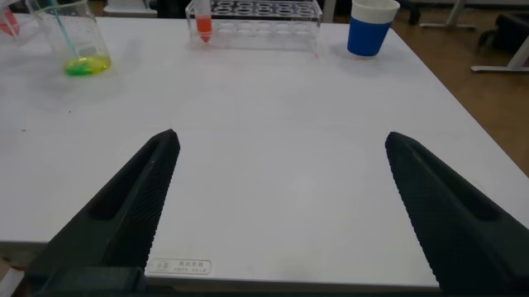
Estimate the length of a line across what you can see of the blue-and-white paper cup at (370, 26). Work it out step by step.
True size ≈ 6.5 cm
Edge pixels: (349, 24), (388, 29)
Apparent size = √((388 - 349)² + (29 - 24)²) = 39 px
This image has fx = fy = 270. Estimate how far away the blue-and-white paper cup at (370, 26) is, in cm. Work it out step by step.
Depth = focal length × true size / apparent size = 270 × 6.5 / 39 = 45.0 cm
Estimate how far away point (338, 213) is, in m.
0.259
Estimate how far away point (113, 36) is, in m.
0.552
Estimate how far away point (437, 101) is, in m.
0.401
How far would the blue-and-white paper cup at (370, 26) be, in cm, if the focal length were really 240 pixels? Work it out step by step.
Depth = focal length × true size / apparent size = 240 × 6.5 / 39 = 40.0 cm
